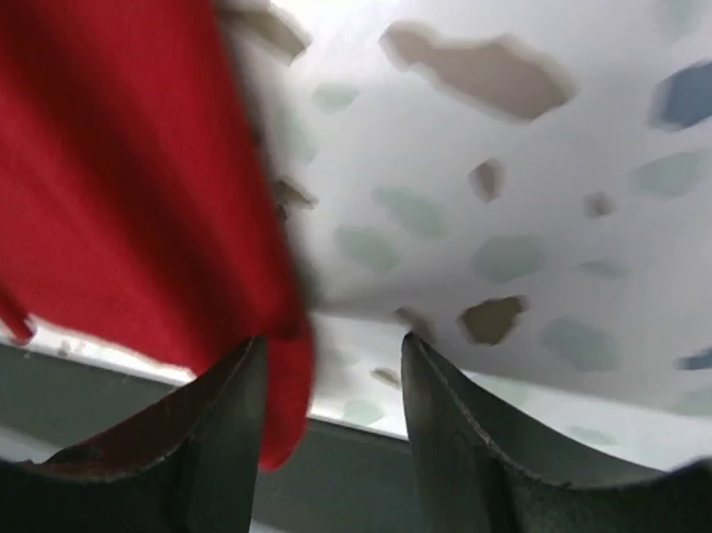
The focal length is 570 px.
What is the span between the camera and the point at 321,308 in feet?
0.502

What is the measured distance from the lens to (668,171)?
92 millimetres

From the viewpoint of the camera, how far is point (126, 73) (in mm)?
116

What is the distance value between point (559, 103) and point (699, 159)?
0.076 feet

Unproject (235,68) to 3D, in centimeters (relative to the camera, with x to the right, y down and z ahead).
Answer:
(-2.4, -3.9, 11.0)

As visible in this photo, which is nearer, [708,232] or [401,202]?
[708,232]

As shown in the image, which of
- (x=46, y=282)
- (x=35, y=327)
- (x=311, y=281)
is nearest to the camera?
(x=311, y=281)

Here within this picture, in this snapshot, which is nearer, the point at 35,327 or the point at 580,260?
the point at 580,260

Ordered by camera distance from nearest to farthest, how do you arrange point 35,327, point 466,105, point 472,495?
point 472,495 < point 466,105 < point 35,327

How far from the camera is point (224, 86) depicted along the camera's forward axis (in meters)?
0.110

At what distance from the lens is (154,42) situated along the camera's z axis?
0.106m

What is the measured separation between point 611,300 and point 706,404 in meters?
0.036

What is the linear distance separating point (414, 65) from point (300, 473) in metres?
0.180

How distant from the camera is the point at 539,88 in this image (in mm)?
91

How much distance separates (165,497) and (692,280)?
0.096m

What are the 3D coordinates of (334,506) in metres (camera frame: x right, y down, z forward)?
(-0.009, 0.101, 0.236)

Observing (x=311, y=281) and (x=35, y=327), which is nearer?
(x=311, y=281)

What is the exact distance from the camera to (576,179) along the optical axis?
99mm

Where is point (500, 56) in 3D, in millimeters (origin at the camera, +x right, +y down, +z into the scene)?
(23, -33, 90)

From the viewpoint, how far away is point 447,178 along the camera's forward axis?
10.9 centimetres

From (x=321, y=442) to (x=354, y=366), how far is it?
5.3cm

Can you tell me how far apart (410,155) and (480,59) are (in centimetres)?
2.3

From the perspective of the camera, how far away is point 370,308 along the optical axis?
5.71 inches
